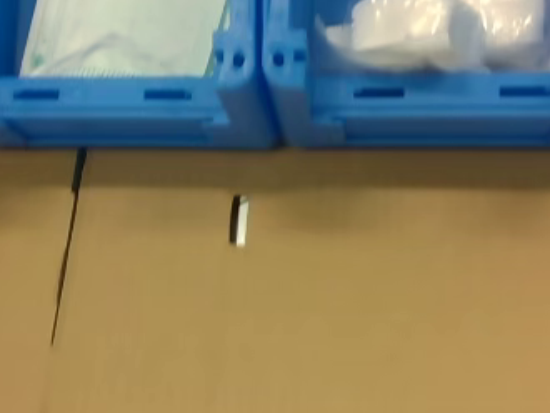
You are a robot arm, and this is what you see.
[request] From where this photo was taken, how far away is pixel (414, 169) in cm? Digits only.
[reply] 49.7
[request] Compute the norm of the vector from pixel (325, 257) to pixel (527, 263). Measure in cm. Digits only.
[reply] 9.0
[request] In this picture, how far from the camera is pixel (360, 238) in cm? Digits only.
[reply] 48.4
